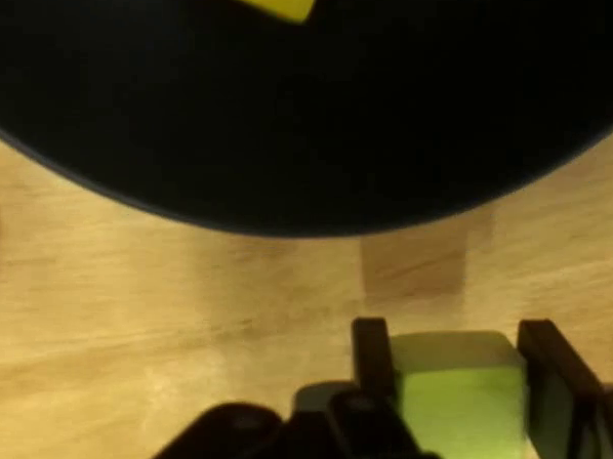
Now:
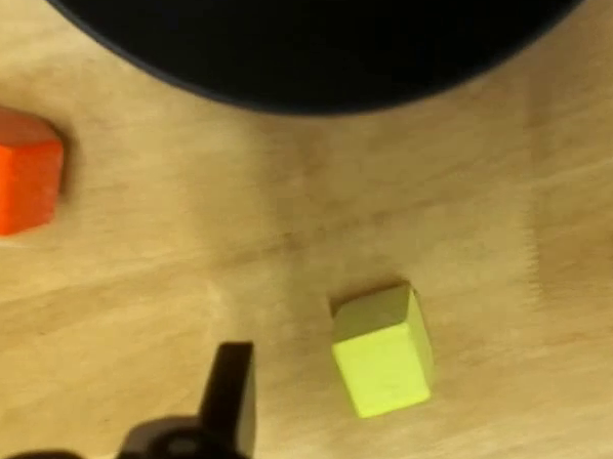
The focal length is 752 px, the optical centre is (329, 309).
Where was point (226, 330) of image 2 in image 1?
[167, 420]
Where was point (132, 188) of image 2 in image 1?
[60, 262]
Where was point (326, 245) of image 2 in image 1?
[289, 335]
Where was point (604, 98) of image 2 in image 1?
out of view
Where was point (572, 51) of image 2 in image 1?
hidden
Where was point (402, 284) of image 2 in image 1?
hidden
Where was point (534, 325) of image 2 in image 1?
hidden
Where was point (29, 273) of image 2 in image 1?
out of view
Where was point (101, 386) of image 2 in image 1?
out of view
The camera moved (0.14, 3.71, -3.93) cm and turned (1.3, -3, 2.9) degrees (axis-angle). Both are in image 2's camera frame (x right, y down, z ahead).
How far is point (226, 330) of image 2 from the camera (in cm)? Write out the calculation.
Match in image 1: (167, 420)
Lens distortion: small
With the camera's turn undone = (167, 420) rotated by (-1.3, 3, -2.9) degrees = (213, 443)
Disparity in y = 443 - 330 = 113 px
Pixels from centre = 443 - 309 = 134 px
Depth = (focal length * move down - pixels from centre * move ahead) / disparity = (752 * 3.71 - 134 * (-3.93)) / 113 = (2789.92 - (-526.62)) / 113 = 3316.54 / 113 = 29.3 cm
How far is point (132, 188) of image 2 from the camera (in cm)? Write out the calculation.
Match in image 1: (60, 262)
Lens distortion: small
With the camera's turn undone = (60, 262) rotated by (-1.3, 3, -2.9) degrees = (102, 292)
Disparity in y = 292 - 188 = 104 px
Pixels from centre = 292 - 309 = -17 px
Depth = (focal length * move down - pixels from centre * move ahead) / disparity = (752 * 3.71 - (-17) * (-3.93)) / 104 = (2789.92 - 66.81) / 104 = 2723.11 / 104 = 26.2 cm
